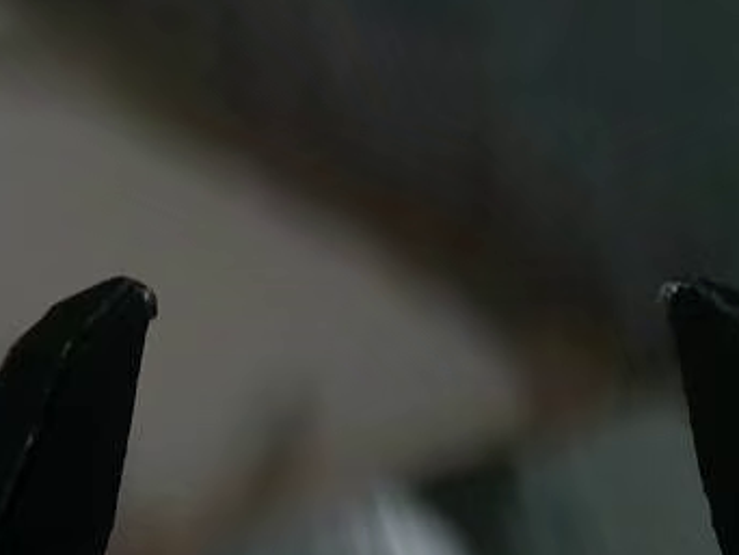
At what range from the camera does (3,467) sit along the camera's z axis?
74 millimetres

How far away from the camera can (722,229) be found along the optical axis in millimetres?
197

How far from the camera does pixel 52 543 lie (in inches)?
3.15

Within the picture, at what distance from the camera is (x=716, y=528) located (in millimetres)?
101

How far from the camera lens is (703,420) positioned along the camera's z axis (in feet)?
0.346

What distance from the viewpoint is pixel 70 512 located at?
8.4 cm
